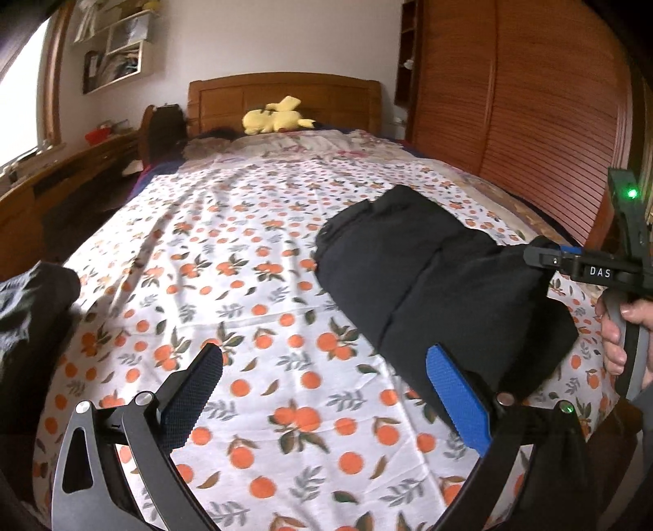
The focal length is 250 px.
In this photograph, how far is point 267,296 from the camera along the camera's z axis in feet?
1.11

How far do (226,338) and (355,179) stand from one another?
71.6cm

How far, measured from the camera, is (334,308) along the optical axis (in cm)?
32.9

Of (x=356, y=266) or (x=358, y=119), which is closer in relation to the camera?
(x=356, y=266)

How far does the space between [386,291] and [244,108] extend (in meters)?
1.83

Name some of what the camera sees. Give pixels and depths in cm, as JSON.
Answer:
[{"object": "black garment", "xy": [429, 294], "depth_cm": 21.9}, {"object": "headboard", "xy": [282, 92], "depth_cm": 147.1}, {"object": "orange-print bedsheet", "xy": [261, 311], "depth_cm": 31.6}]

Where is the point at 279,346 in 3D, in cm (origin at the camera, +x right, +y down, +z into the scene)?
(-5.2, 8.2, 27.6)

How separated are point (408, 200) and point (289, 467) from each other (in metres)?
0.30

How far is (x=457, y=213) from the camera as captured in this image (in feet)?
2.04

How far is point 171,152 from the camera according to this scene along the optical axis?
1.11m

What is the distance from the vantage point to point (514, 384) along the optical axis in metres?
0.15

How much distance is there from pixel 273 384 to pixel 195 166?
1.12 meters

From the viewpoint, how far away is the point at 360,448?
17.9cm

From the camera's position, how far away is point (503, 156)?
840 mm

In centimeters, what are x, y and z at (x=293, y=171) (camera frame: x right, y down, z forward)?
(-12.0, -38.7, 88.3)

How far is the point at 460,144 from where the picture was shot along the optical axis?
1104mm

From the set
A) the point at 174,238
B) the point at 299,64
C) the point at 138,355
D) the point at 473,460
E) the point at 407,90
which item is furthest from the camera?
the point at 407,90

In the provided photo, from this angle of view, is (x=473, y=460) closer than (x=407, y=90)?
Yes
